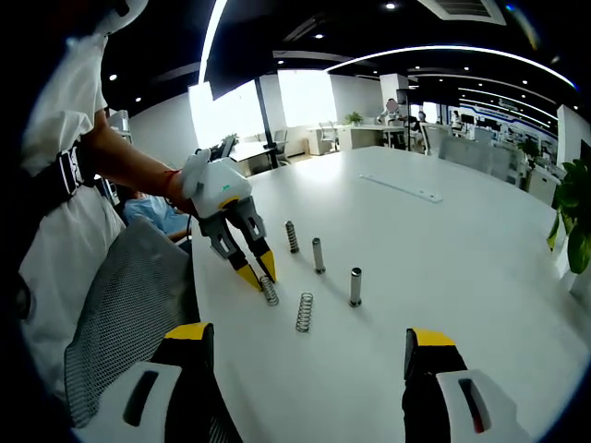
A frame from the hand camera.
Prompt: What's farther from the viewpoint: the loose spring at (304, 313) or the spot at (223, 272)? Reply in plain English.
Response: The spot at (223, 272) is the more distant one.

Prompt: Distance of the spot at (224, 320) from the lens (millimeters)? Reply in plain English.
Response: The camera is 241 mm from the spot at (224, 320).

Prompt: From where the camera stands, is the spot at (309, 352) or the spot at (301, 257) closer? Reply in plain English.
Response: The spot at (309, 352).

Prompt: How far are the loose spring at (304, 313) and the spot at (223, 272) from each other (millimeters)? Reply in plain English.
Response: approx 173 mm

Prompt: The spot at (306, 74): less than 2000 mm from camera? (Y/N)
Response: N.

